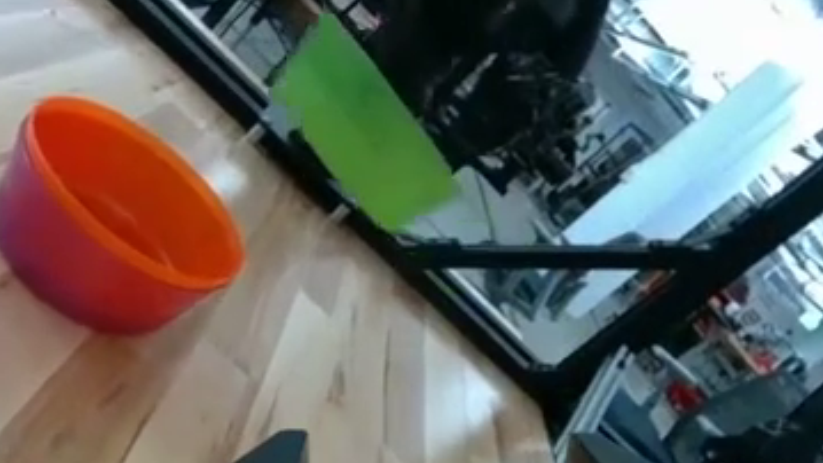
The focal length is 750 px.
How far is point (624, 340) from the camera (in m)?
0.789
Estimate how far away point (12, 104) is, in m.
0.423
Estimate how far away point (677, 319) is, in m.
0.773
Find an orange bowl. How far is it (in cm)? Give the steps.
Pixel: (90, 239)
Endpoints: (18, 136), (188, 306)
Size in pixels = √((188 - 18)² + (306 - 136)²) = 240 px
True size ≈ 10.1 cm
Depth = focal length · true size / size in pixels = 750 · 10.1 / 240 = 31.6 cm
